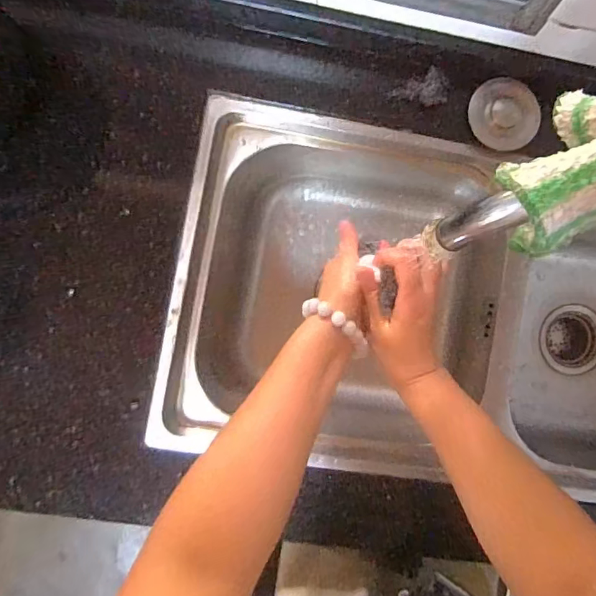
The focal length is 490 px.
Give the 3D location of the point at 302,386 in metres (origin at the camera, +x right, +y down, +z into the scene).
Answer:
(0.007, 0.072, 0.419)

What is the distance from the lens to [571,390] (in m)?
0.728

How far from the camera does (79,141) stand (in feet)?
1.924

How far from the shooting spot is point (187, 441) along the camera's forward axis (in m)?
0.600

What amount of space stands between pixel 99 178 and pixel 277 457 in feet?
1.230

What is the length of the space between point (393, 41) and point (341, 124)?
0.109 m

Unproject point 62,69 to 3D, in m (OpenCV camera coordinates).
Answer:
(-0.243, -0.246, 0.572)

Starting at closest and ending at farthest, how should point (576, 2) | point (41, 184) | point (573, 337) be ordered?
1. point (576, 2)
2. point (41, 184)
3. point (573, 337)

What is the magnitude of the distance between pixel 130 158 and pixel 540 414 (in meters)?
0.654

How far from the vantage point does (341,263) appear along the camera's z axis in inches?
18.21

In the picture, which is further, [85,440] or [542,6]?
[85,440]

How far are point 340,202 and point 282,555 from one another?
50.6cm

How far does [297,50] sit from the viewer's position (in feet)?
1.850

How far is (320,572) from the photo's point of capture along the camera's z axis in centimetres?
64.7

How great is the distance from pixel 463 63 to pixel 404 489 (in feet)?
1.609

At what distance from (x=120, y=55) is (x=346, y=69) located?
0.247 metres

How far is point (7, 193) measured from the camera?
1.908ft

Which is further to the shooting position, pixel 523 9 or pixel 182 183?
pixel 182 183

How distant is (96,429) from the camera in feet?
1.955

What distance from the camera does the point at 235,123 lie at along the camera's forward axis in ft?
1.914

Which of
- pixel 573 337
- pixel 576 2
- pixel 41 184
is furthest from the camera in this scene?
pixel 573 337

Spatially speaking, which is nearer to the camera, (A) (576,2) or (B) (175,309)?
(A) (576,2)

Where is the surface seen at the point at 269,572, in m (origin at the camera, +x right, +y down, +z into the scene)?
(-0.029, 0.357, 0.681)
